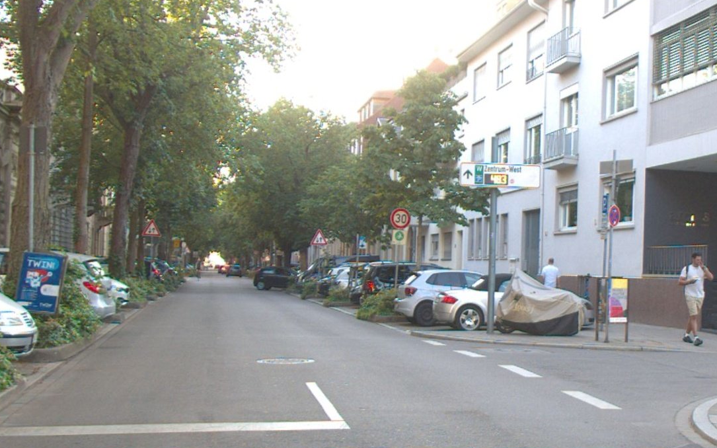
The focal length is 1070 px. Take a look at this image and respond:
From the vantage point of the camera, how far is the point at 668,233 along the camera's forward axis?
28.0m

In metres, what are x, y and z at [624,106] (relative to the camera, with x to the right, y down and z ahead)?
(7.71, -3.27, 30.48)

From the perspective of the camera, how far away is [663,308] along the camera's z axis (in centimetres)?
2663

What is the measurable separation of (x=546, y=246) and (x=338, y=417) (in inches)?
1055

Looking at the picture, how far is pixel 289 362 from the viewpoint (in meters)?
15.9

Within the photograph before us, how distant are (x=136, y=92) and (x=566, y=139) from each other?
14.0 metres

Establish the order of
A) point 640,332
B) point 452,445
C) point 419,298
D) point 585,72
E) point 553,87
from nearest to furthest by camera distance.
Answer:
point 452,445 → point 640,332 → point 419,298 → point 585,72 → point 553,87

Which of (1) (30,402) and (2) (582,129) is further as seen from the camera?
(2) (582,129)

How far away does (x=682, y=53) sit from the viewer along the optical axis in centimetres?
2648

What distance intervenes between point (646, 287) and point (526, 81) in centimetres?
1416

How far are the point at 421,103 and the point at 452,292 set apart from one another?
7403 mm

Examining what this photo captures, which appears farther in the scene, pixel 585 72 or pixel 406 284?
pixel 585 72

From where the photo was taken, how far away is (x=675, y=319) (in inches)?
1021

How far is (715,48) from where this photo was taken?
24852 millimetres

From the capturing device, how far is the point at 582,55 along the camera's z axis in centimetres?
3358

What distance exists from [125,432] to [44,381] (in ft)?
14.7

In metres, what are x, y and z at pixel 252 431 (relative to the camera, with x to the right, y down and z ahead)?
(-0.94, 1.76, 9.63)

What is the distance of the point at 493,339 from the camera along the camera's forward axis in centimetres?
2174

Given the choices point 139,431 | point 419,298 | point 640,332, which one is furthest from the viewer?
point 419,298

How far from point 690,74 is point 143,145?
60.8ft

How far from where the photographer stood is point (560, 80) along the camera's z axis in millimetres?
35696

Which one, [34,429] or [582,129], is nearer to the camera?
[34,429]

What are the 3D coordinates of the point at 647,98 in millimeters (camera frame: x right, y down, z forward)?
(7765, -3241, 28153)
